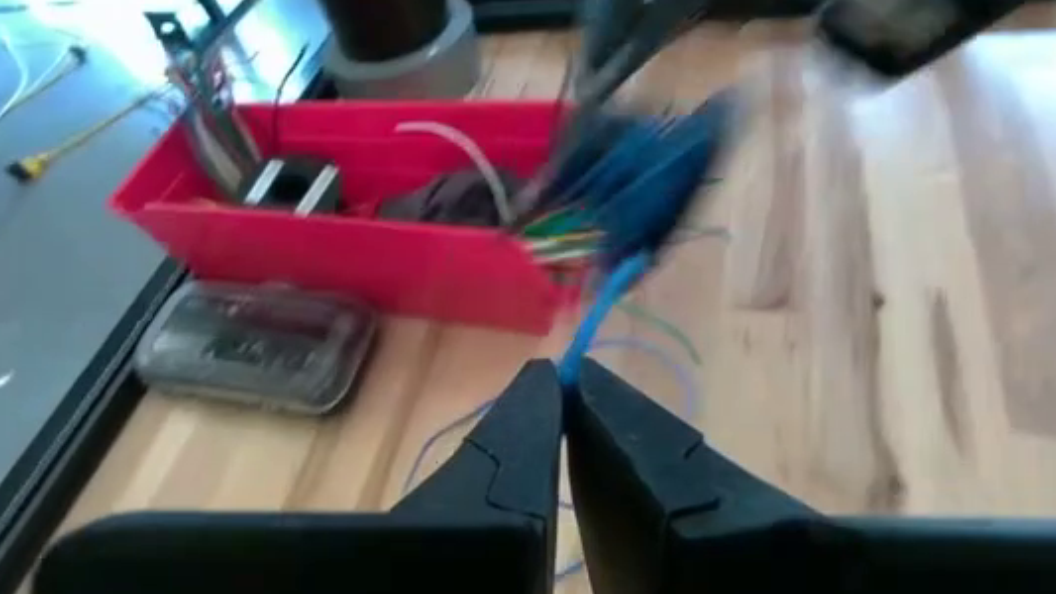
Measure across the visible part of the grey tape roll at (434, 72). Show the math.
Physical span ≈ 12.3 cm
Edges: (338, 88), (475, 38)
Span in the image = √((475 - 338)² + (88 - 38)²) = 146 px
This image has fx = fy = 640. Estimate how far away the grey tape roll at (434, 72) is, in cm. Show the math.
Depth = focal length × physical span / span in the image = 640 × 12.3 / 146 = 53.9 cm
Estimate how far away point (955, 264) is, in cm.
34.0
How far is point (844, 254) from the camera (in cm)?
36.1
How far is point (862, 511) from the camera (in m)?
0.279
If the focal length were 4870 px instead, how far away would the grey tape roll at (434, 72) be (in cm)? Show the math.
Depth = focal length × physical span / span in the image = 4870 × 12.3 / 146 = 410.3 cm
